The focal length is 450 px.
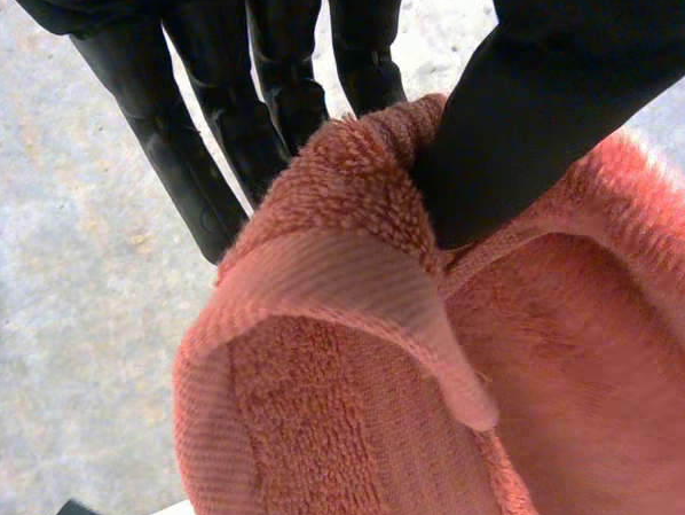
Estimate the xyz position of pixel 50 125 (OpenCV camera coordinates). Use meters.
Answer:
(-0.425, -0.192, 0.654)

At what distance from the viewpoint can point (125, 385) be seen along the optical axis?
68.0 centimetres

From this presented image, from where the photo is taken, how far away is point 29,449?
0.646m

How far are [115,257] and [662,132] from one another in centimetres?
110.7

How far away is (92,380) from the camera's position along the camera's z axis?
26.29 inches

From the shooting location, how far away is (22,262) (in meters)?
0.645

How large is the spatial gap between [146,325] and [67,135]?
30.2cm

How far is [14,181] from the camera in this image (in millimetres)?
642

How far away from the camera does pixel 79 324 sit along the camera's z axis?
0.664 m

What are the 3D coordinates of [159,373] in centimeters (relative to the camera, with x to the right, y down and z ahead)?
(-28.1, 17.8, 69.2)

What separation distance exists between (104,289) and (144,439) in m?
0.237

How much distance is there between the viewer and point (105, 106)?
67.2 centimetres

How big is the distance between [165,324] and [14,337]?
204 millimetres

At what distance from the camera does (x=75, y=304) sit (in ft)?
2.172
